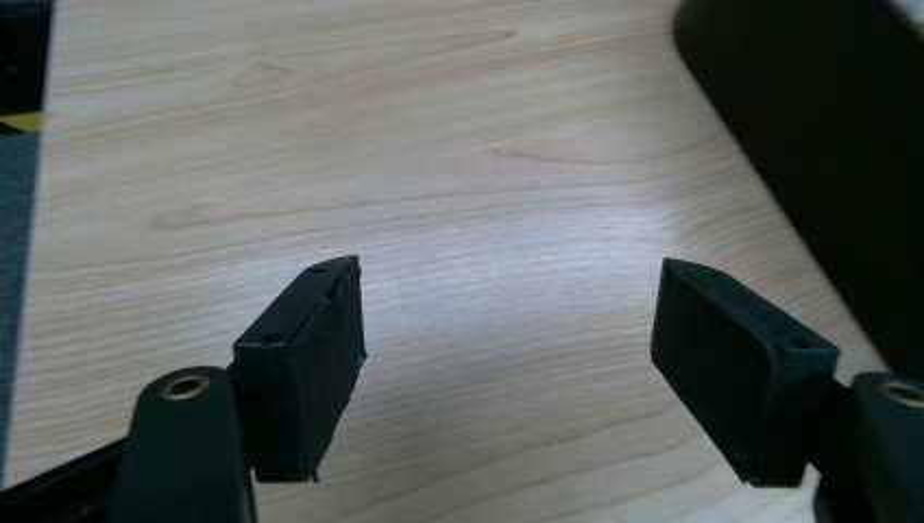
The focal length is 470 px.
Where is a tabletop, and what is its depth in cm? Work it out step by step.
Position in the image: (436, 164)
Edge pixels: (29, 261), (813, 261)
Size in pixels = 813 - 29 = 784 px
Physical size ~ 25.8 cm
Depth = focal length * physical size / size in pixels = 470 * 25.8 / 784 = 15.5 cm
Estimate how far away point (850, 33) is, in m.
0.129
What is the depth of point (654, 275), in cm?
15.6
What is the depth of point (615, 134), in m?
0.179
